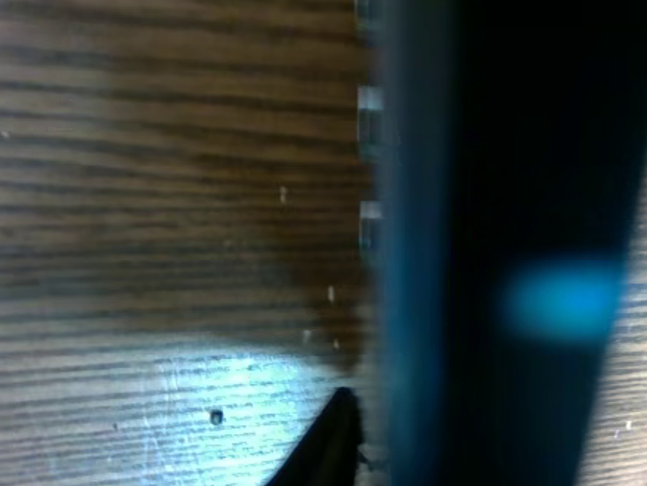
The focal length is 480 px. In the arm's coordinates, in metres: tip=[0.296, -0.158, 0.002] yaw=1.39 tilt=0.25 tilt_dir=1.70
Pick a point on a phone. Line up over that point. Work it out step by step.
Phone: pixel (510, 198)
Where the gripper would land: (373, 372)
Gap right in the image ≈ 0.028 m
Gap up in the image ≈ 0.039 m
Image right, in the arm's axes = (cos(yaw), sin(yaw)) = (cos(1.39), sin(1.39)) = (0.180, 0.984)
Image up, in the arm's axes = (-sin(yaw), cos(yaw)) = (-0.984, 0.180)
Move = gap right × image right + gap up × image up = 0.028 × (0.180, 0.984) + 0.039 × (-0.984, 0.180) = (-0.033, 0.035) m
Goal = tip + move = (0.296, -0.158) + (-0.033, 0.035) = (0.263, -0.123) m
Length of the move = √((-0.033)² + 0.035²) = 0.048 m
Lined up already (within 0.02 m)? 0.048 ≥ 0.02, so no
